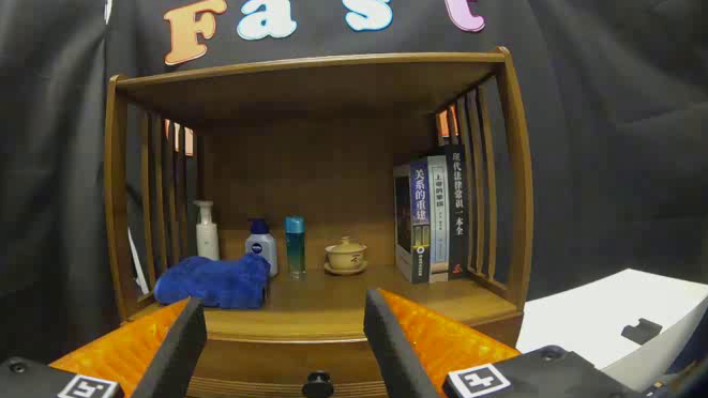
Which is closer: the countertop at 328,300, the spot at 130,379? spot at 130,379
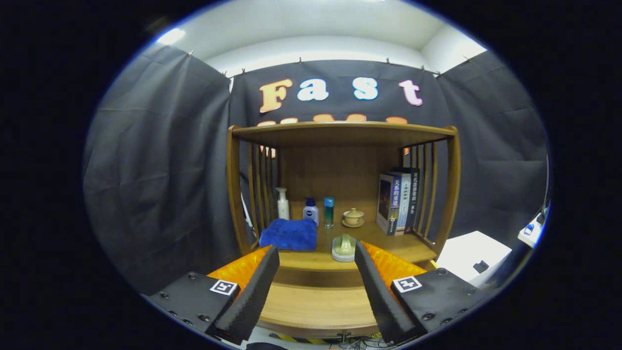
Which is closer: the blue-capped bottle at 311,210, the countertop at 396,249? countertop
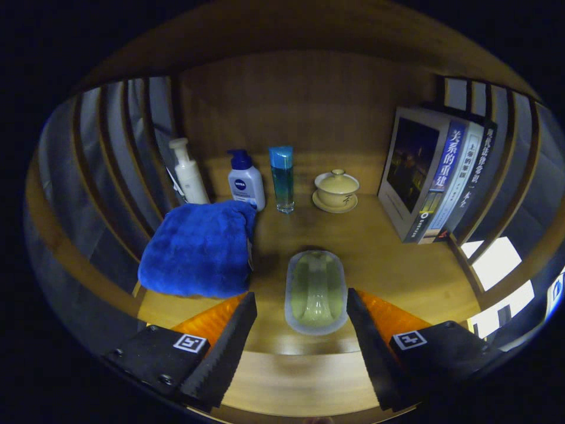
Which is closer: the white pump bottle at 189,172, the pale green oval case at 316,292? pale green oval case
